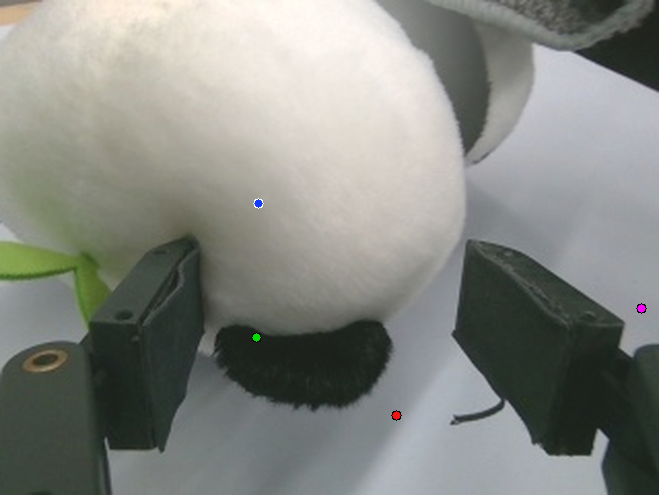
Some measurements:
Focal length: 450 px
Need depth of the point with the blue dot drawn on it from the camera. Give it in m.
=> 0.105
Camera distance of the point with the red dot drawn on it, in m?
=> 0.163
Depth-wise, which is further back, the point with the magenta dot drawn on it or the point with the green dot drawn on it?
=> point with the magenta dot drawn on it
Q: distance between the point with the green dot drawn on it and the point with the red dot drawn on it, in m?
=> 0.072
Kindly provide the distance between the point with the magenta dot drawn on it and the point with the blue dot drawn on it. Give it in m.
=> 0.220
